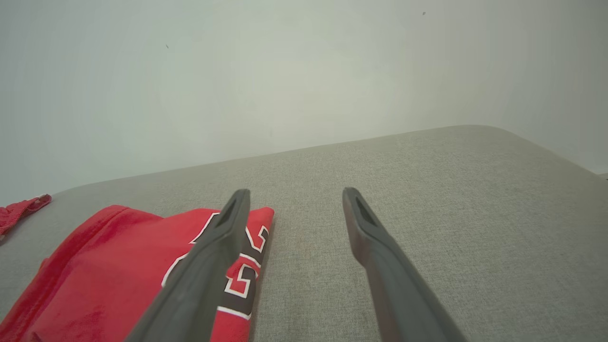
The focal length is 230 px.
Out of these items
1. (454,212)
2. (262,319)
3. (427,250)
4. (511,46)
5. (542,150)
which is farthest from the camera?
(511,46)

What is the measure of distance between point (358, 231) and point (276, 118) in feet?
1.80

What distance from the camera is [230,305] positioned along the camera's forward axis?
168 mm

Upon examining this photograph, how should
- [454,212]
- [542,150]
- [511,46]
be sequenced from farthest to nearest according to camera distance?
[511,46]
[542,150]
[454,212]

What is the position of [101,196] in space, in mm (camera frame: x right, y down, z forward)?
(-383, 16, 425)

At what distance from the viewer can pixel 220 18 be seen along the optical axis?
49.4 centimetres

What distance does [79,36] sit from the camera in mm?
521

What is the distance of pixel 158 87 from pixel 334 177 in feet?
1.73

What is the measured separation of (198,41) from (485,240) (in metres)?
0.64

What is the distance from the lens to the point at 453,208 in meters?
0.24

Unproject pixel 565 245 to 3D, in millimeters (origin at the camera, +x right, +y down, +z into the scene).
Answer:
(222, 49, 187)

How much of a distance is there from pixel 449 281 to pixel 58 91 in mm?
935

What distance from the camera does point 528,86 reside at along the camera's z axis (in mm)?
526

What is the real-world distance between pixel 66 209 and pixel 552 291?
678 mm

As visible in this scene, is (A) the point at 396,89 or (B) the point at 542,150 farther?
(A) the point at 396,89

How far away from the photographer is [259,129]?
609 millimetres

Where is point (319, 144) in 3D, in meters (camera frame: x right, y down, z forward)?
(0.038, -0.118, 0.619)

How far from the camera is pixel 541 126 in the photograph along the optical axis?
1.869 feet

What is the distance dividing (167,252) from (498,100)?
2.396 feet

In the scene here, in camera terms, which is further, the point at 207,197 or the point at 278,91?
the point at 278,91

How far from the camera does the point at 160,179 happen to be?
0.45m

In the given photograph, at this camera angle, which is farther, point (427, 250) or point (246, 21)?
point (246, 21)

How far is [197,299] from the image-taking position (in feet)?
0.20
